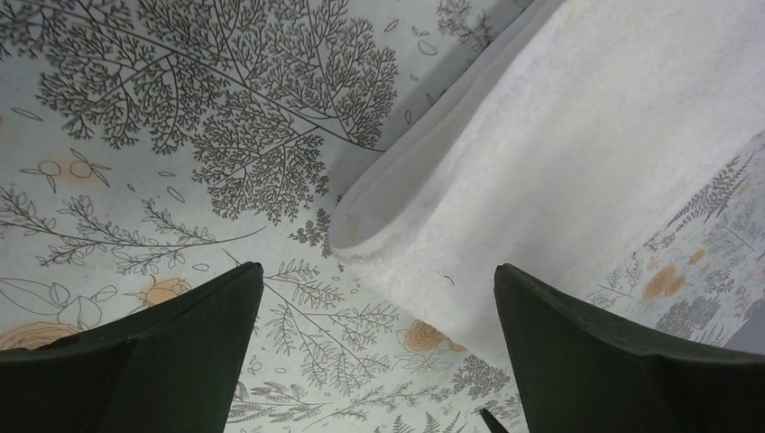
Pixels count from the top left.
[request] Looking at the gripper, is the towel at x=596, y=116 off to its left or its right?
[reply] Right
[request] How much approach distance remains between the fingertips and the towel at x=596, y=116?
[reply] 111 mm
